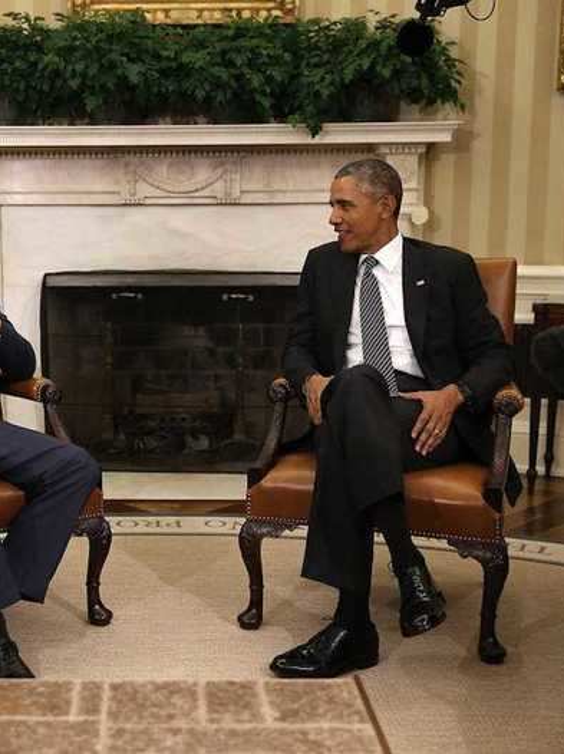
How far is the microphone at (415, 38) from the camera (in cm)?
500.4
